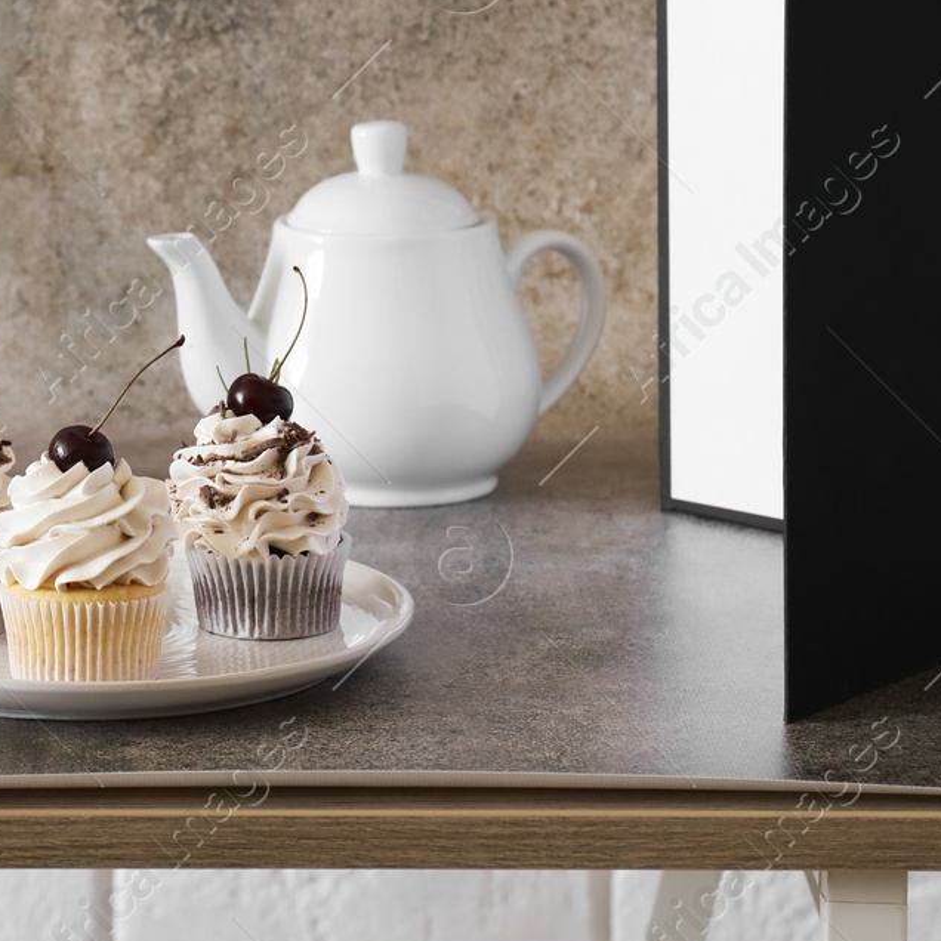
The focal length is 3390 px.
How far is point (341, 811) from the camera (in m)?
1.182
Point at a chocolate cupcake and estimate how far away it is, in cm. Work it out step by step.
Location: (261, 525)
Endpoints: (227, 406), (286, 636)
Apparent size = sqrt((286 - 227)^2 + (636 - 406)^2) = 237 px
Physical size: about 9.4 cm
Distance = focal length * physical size / apparent size = 3390 * 9.4 / 237 = 134.5 cm
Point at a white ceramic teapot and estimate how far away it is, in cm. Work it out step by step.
Location: (388, 329)
Endpoints: (151, 240), (564, 391)
Apparent size = sqrt((564 - 151)^2 + (391 - 240)^2) = 440 px
Physical size: about 19.8 cm
Distance = focal length * physical size / apparent size = 3390 * 19.8 / 440 = 152.6 cm
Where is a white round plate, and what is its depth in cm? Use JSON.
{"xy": [170, 691], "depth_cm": 124.3}
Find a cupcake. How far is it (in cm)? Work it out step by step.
Location: (85, 561)
Endpoints: (79, 679), (154, 355)
Apparent size = sqrt((154 - 79)^2 + (679 - 355)^2) = 333 px
Physical size: about 12.7 cm
Distance = focal length * physical size / apparent size = 3390 * 12.7 / 333 = 129.3 cm
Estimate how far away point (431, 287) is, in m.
1.523
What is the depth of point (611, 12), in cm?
175.1
